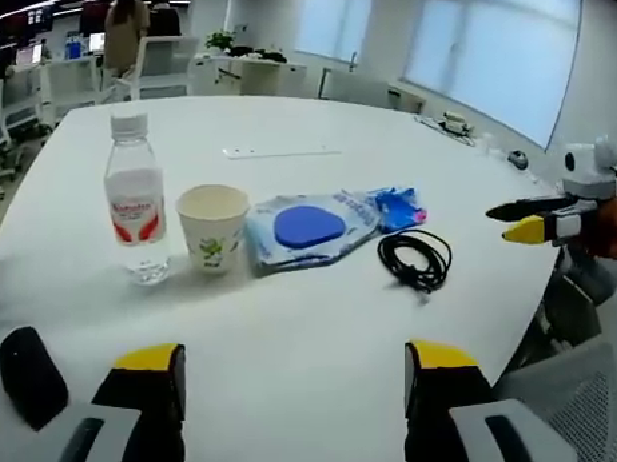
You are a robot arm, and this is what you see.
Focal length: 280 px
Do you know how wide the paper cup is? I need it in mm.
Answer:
roughly 58 millimetres
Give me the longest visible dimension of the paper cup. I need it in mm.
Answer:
roughly 94 millimetres
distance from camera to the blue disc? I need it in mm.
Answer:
roughly 386 millimetres
